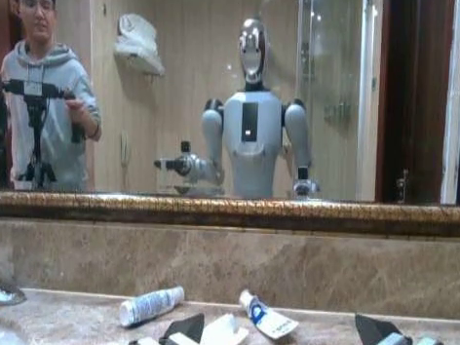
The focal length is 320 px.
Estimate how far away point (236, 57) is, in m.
2.465
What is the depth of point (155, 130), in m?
2.550
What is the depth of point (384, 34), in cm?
147.4
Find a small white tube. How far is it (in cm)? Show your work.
Location: (275, 325)
Edges: (257, 328), (270, 308)
Apparent size = sqrt((270 - 257)^2 + (328 - 308)^2) = 24 px
Actual size: about 4.5 cm
Distance = focal length * actual size / apparent size = 320 * 4.5 / 24 = 60.0 cm
